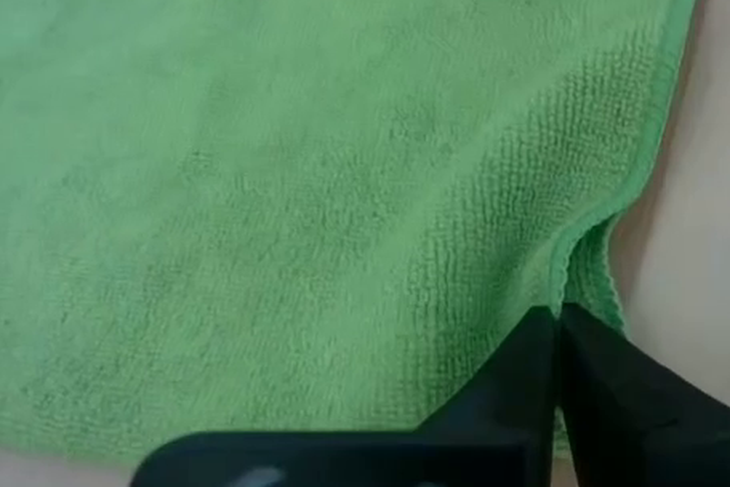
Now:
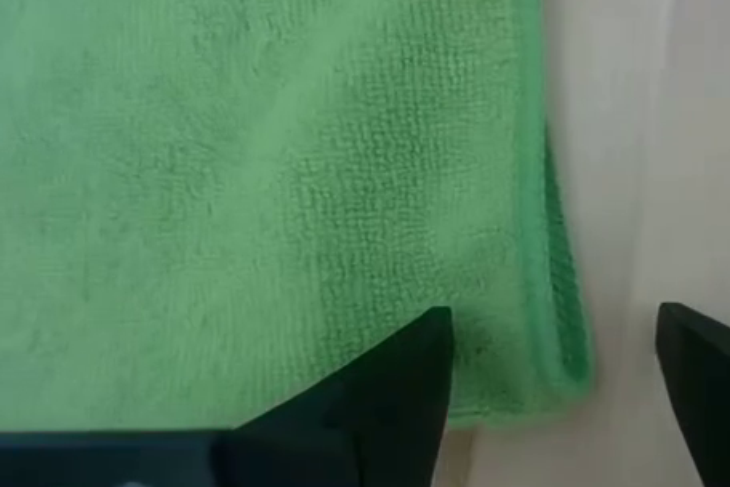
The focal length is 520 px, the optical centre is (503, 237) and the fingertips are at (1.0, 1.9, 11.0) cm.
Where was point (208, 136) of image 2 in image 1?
[382, 209]
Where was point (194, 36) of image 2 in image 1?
[391, 130]
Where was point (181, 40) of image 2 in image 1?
[380, 132]
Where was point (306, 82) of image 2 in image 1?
[464, 171]
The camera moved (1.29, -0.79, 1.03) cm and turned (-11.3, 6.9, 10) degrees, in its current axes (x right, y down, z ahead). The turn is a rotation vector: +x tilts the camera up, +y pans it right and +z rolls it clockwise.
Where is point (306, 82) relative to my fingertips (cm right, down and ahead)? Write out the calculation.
In image 1: (464, 171)
Lens distortion: small
With the camera's turn undone = (464, 171) rotated by (11.3, -6.9, -10) degrees = (376, 75)
Parallax in x = 376 − 306 = 70 px
Pixels from centre = 376 − 503 = -127 px
Depth = (focal length × move right − pixels from centre × move ahead) / parallax = (520 × 1.29 − (-127) × 1.03) / 70 = (670.8 − (-130.81)) / 70 = 801.61 / 70 = 11.5 cm
Right of the camera = (x − centre x) × depth / focal length = (306 − 503) × 11.5 / 520 = -4.4 cm
Down from the camera = (y − centre y) × depth / focal length = (82 − 237) × 11.5 / 520 = -3.4 cm
Offset = (right, down, depth) − fingertips = (-4.4, -3.4, 11.5) − (1.0, 1.9, 11.0) = (-5.4, -5.3, 0.5) cm
Between the fingers? no
